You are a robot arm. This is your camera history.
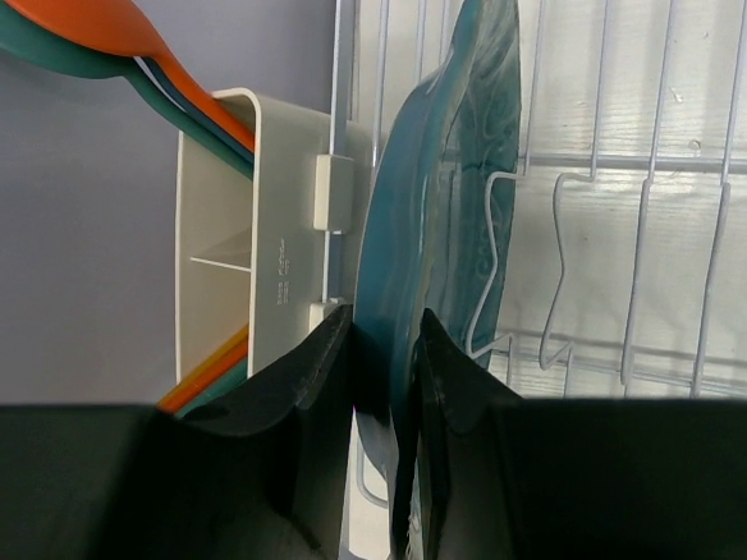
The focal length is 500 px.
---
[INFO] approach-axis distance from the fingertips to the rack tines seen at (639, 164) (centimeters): 12.8
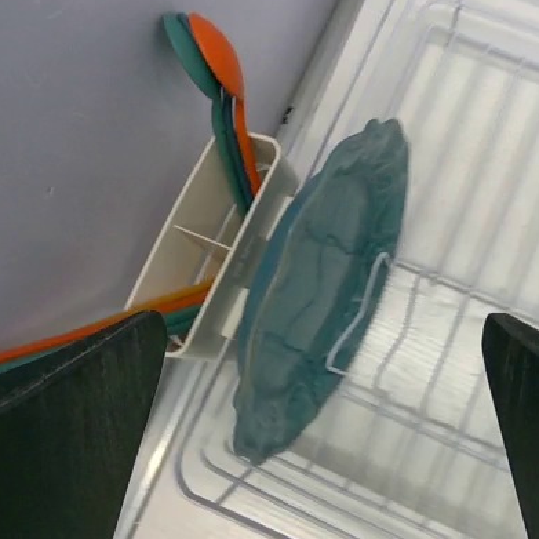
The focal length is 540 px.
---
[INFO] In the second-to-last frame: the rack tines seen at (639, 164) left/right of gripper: right
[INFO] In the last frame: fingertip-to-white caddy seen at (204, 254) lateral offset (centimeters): left: 7.7
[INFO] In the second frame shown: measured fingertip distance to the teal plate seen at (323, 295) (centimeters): 19.6
